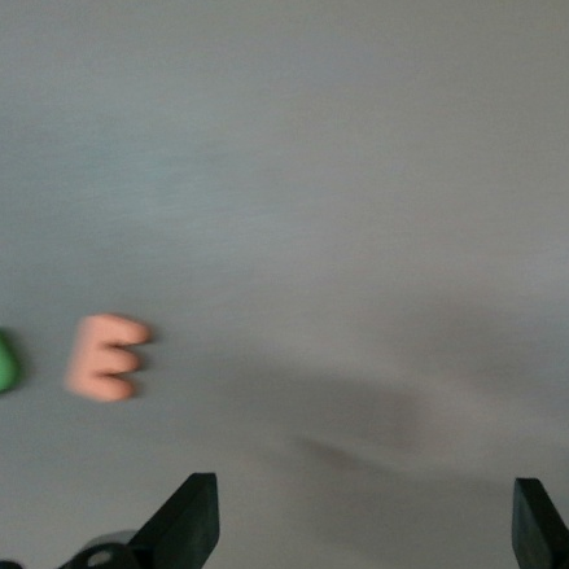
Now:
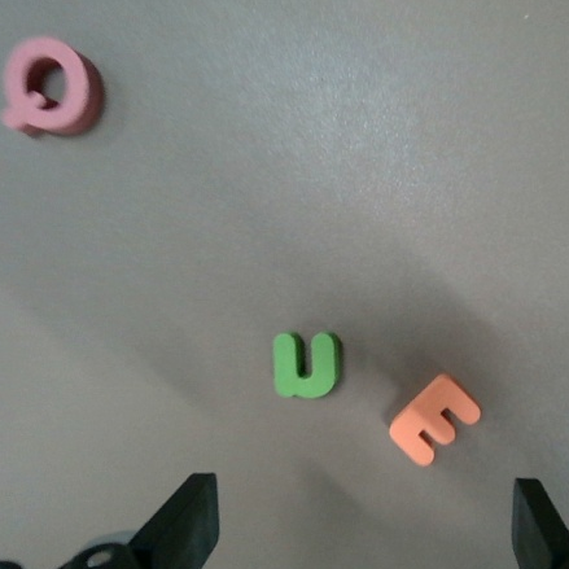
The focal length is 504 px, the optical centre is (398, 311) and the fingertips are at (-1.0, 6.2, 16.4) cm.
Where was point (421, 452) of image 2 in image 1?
[105, 390]
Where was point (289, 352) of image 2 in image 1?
out of view
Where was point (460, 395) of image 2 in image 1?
[113, 323]
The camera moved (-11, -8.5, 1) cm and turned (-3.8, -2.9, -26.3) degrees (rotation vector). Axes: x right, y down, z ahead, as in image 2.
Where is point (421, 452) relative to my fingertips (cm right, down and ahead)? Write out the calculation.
Same point in image 1: (105, 390)
Lens distortion: small
Corrected for the turn = (105, 390) rotated by (3.8, 2.9, 26.3) degrees = (140, 227)
Shift in x = 140 - 421 = -281 px
Pixels from centre = 140 - 398 = -258 px
Depth = (focal length * move right - pixels from centre * move ahead) / shift = (504 * (-11) - (-258) * 1) / (-281) = (-5544 - (-258)) / (-281) = -5286 / (-281) = 18.8 cm
Right of the camera = (x - centre x) * depth / focal length = (421 - 398) * 18.8 / 504 = 0.9 cm
Down from the camera = (y - centre y) * depth / focal length = (452 - 311) * 18.8 / 504 = 5.3 cm
Offset = (right, down, depth) - fingertips = (0.9, 5.3, 18.8) - (-1.0, 6.2, 16.4) = (1.9, -0.9, 2.4) cm
Between the fingers? no
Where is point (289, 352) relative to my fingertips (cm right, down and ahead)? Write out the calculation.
Same point in image 1: out of view, so can't triangulate
Depth by eye ~ 18.7 cm
Right of the camera = (x - centre x) * depth / focal length = (289 - 398) * 18.7 / 504 = -4.0 cm
Down from the camera = (y - centre y) * depth / focal length = (352 - 311) * 18.7 / 504 = 1.5 cm
Offset = (right, down, depth) - fingertips = (-4.0, 1.5, 18.7) - (-1.0, 6.2, 16.4) = (-3.0, -4.7, 2.3) cm
Between the fingers? no
